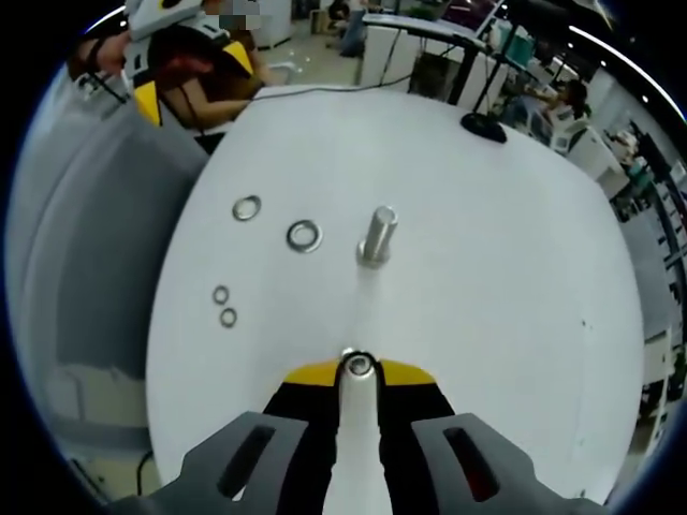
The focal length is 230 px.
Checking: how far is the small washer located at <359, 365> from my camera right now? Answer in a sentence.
Seen from the camera, the small washer located at <359, 365> lies at a depth of 12.9 cm.

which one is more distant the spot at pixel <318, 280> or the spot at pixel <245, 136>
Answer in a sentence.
Between the spot at pixel <318, 280> and the spot at pixel <245, 136>, the object deeper in the scene is the spot at pixel <245, 136>.

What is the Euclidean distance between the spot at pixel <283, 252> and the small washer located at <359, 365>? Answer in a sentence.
The distance of the spot at pixel <283, 252> from the small washer located at <359, 365> is about 13.4 cm.

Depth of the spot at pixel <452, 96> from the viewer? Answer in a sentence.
Seen from the camera, the spot at pixel <452, 96> lies at a depth of 54.7 cm.

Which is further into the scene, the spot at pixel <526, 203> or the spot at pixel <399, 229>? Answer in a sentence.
As for the spot at pixel <526, 203> and the spot at pixel <399, 229>, the farther away is the spot at pixel <526, 203>.

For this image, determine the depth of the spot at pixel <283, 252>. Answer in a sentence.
The spot at pixel <283, 252> appears at a camera distance of 21.7 cm.

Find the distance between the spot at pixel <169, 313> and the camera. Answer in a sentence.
Relative to the camera, the spot at pixel <169, 313> sits at a depth of 17.9 cm.

